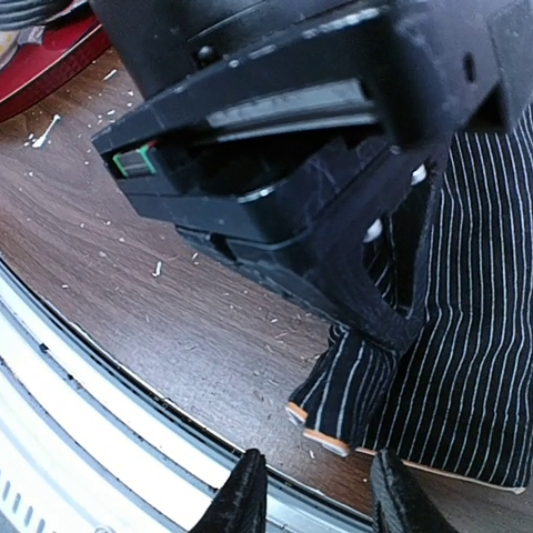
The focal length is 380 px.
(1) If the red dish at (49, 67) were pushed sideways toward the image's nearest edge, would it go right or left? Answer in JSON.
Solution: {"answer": "left"}
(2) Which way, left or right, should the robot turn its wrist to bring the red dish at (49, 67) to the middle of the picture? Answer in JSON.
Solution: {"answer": "left"}
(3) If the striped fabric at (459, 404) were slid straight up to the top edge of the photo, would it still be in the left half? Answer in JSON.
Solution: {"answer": "no"}
